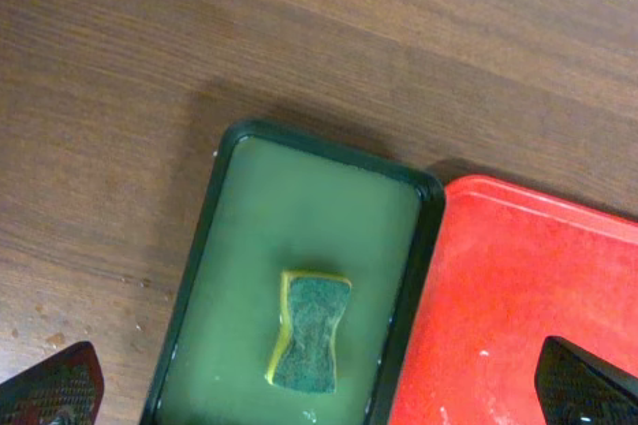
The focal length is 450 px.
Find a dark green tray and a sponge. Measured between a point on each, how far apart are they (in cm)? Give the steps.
Dark green tray: pixel (432, 212), depth ≈ 37.8 cm
Sponge: pixel (301, 371), depth ≈ 35.2 cm
Offset in the image plane ≈ 16.7 cm
Depth offset = 37.8 - 35.2 = 2.6 cm
Total distance = √(offset in the image plane² + depth offset²) = √(16.7² + 2.6²) = 16.9 cm
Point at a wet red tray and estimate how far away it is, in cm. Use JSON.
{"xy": [547, 268], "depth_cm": 42.2}
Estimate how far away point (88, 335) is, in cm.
35.6
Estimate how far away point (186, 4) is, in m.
0.382
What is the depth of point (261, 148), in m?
0.378
